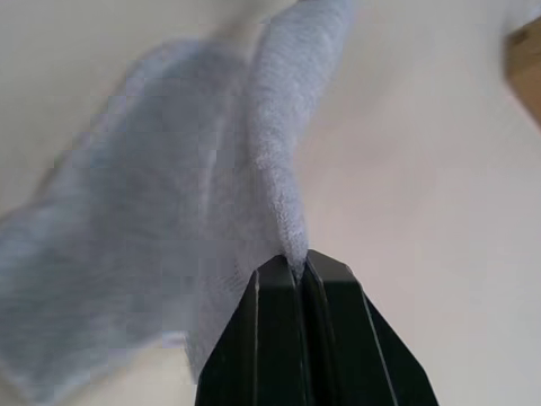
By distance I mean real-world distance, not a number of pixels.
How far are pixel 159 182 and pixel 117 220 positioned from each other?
0.024 m

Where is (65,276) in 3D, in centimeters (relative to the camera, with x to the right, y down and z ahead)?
(-6.9, 2.5, 14.6)

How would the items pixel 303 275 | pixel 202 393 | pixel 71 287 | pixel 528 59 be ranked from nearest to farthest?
pixel 202 393 < pixel 303 275 < pixel 71 287 < pixel 528 59

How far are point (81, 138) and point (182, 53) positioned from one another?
69 mm

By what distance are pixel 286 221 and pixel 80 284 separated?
0.093 m

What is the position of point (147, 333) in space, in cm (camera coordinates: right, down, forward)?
(-4.4, 4.7, 15.5)

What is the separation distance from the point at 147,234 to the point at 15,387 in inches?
2.59

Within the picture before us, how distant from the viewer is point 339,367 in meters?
0.060

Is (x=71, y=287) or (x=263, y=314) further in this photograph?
(x=71, y=287)

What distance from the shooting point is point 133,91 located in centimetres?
18.5

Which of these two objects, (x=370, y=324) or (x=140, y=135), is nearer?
(x=370, y=324)

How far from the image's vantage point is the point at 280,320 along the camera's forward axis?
6.6cm

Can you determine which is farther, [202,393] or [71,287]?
[71,287]

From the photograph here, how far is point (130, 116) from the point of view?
7.12 inches

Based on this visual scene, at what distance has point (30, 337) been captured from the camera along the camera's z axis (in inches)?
5.29

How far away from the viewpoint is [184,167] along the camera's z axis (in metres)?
0.187

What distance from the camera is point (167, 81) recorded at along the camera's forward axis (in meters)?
0.197

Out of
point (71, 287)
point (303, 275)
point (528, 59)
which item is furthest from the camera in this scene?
point (528, 59)

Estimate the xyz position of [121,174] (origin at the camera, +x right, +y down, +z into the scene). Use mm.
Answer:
(-58, -11, 170)

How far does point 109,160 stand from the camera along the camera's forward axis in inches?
6.67

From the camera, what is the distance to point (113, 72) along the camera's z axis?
183 millimetres
